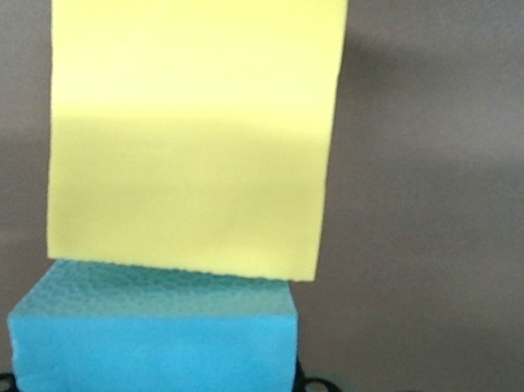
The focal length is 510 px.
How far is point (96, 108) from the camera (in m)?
0.101
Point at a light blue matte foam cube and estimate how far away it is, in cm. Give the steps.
Position in the image: (155, 351)
Edges: (8, 327), (295, 357)
Size in pixels = √((295 - 8)² + (357 - 327)²) = 289 px
Physical size ≈ 6.1 cm
Depth = focal length × physical size / size in pixels = 510 × 6.1 / 289 = 10.8 cm
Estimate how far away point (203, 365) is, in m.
0.108
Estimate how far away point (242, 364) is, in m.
0.108
